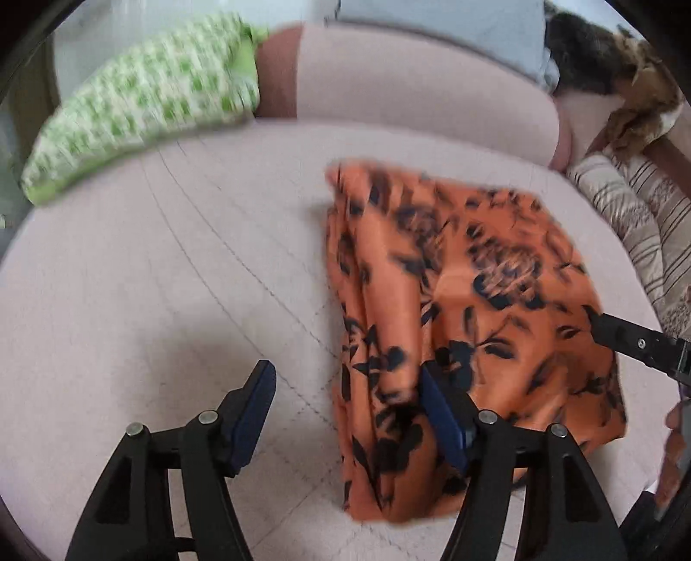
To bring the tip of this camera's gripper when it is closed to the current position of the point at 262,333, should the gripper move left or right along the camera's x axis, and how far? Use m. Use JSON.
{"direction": "left", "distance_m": 0.050}

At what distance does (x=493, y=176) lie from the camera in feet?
1.143

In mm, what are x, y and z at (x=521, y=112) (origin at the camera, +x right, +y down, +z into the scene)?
(413, -424, 399)

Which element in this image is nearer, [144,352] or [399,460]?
[399,460]

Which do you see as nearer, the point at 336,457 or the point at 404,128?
the point at 336,457

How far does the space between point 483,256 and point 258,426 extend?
0.161m

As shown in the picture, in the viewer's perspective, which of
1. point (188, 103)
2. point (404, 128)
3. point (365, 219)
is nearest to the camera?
point (365, 219)

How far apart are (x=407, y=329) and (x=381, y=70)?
513mm

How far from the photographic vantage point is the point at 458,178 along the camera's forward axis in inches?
12.54

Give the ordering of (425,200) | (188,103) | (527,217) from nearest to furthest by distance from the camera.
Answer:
(425,200), (527,217), (188,103)

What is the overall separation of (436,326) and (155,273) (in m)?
0.206

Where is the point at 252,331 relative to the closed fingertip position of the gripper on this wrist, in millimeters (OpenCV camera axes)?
(-56, -13, 28)

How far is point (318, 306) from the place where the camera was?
174 mm

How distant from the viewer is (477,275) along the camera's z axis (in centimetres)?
14.8

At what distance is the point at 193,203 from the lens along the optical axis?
22.9cm

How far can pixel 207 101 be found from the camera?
285mm

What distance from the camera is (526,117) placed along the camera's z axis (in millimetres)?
405

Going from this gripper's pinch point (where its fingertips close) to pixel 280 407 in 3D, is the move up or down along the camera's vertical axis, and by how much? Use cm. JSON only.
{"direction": "down", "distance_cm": 2.5}

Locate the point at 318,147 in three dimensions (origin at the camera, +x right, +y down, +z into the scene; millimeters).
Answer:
(-35, -203, 324)

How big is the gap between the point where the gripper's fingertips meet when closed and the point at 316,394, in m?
0.026

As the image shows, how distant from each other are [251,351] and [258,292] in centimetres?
4.4

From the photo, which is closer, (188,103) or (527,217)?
(527,217)

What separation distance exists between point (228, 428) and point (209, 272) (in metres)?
0.142

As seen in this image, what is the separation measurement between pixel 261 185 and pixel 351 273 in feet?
0.577

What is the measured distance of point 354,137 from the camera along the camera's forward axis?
361mm

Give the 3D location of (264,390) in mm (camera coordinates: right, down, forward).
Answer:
(-32, 38, 99)

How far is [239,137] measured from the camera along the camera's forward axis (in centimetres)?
33.4
